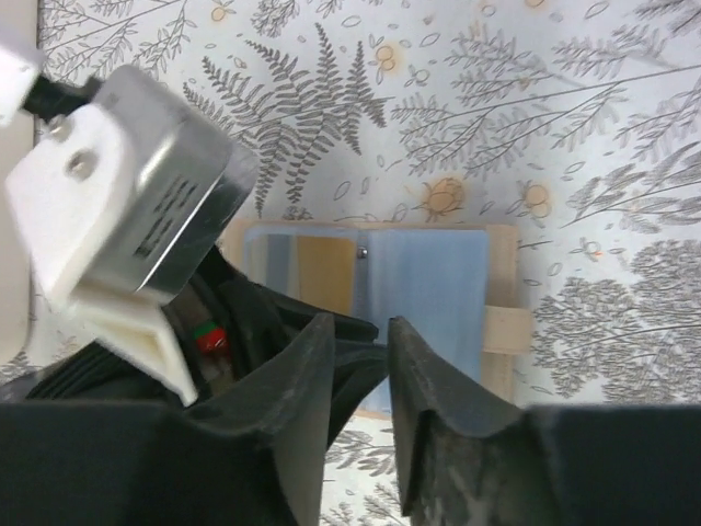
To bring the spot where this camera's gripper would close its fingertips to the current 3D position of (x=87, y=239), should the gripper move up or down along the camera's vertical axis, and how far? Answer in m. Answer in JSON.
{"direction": "up", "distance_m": 0.025}

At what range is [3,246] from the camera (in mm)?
303

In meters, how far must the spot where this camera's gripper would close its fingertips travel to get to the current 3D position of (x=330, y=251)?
0.111

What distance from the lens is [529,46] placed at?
0.757ft

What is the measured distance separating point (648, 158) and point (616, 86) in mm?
38

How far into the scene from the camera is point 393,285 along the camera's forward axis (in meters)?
0.248

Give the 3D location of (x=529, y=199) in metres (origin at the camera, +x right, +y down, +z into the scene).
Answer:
(0.088, -0.031, 0.231)

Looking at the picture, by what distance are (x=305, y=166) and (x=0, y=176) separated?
196 millimetres

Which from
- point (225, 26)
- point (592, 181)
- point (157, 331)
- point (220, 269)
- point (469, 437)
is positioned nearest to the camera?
point (469, 437)

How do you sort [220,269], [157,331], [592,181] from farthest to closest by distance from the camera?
1. [592,181]
2. [220,269]
3. [157,331]

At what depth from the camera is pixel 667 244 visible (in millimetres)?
214

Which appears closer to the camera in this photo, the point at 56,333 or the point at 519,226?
the point at 519,226

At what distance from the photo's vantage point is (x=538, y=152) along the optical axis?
23.0cm

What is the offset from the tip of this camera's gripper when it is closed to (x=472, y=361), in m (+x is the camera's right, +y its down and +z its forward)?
(0.059, 0.030, 0.088)

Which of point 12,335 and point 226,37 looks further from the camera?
point 12,335

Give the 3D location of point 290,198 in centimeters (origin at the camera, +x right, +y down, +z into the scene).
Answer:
(-3.3, -3.6, 26.7)

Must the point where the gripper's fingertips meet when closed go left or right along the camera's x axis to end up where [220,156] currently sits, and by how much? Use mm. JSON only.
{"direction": "left", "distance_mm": 34}

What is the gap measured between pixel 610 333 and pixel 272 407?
0.198 meters

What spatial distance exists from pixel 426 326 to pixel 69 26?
29.6 centimetres

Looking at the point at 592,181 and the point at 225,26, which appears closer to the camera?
the point at 592,181

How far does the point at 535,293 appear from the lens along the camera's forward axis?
0.230 m

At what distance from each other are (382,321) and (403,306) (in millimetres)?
14

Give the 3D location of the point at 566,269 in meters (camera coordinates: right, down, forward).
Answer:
(0.105, 0.003, 0.226)

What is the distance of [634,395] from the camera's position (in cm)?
21.7

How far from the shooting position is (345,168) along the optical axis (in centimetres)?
25.8

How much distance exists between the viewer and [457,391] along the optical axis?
8.5cm

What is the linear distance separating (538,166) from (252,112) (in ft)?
0.522
